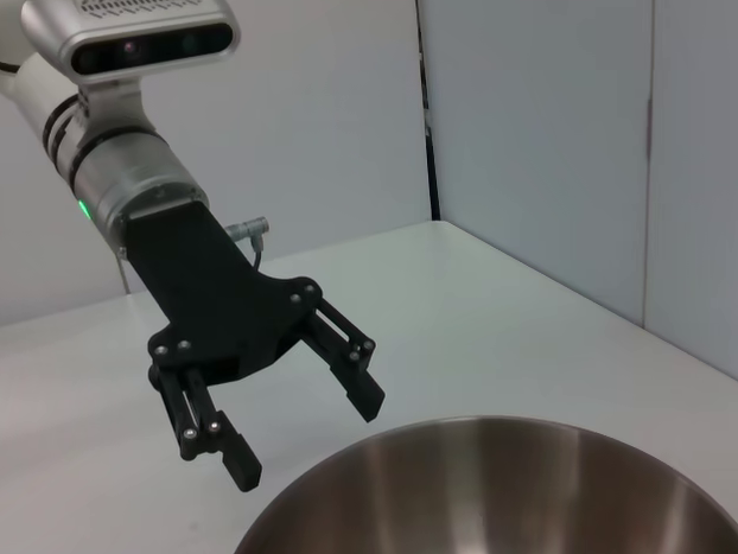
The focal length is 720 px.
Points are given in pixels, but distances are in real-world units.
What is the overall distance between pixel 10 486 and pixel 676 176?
1.814ft

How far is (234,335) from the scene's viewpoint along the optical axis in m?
0.336

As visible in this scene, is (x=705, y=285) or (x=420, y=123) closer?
(x=705, y=285)

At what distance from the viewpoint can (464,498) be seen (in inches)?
15.54

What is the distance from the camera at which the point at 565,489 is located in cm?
37.6

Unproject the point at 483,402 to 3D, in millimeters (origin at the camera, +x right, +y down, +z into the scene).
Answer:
(90, 99, 562)

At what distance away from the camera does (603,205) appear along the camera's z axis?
646mm

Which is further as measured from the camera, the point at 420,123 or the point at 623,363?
the point at 420,123

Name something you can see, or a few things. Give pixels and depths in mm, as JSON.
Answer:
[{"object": "bowl", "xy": [497, 491], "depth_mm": 391}]

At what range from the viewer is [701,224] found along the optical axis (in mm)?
539

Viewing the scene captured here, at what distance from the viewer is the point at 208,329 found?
0.335m

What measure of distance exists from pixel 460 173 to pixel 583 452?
0.579 m

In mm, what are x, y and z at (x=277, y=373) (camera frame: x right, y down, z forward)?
(-82, 86, 641)

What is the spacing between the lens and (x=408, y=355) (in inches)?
25.36

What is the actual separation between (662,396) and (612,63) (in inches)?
10.57

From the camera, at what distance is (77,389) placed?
0.657 metres

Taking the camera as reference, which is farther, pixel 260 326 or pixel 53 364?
pixel 53 364

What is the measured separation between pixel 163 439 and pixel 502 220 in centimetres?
45.6
